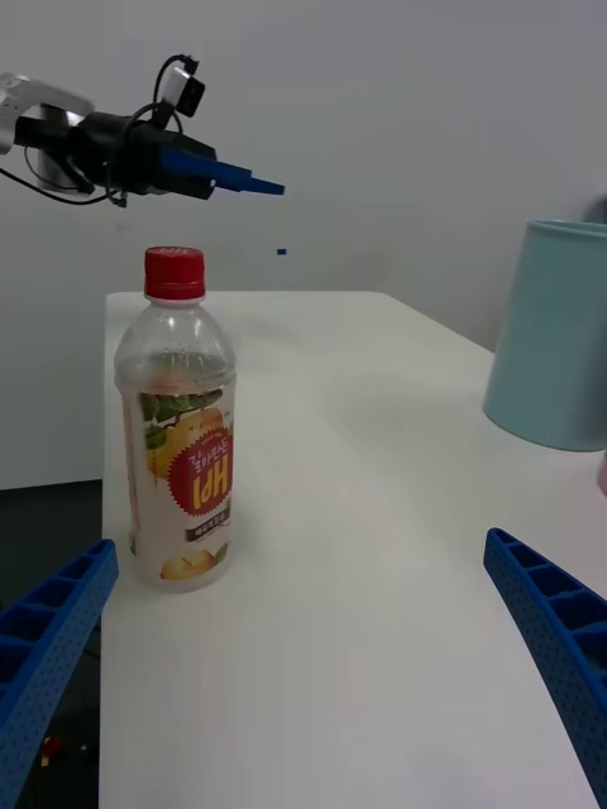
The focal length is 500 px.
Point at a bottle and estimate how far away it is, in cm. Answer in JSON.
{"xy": [176, 377], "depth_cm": 25.5}
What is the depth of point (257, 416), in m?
0.545
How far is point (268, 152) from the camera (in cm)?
139.9
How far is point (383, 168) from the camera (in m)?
1.529
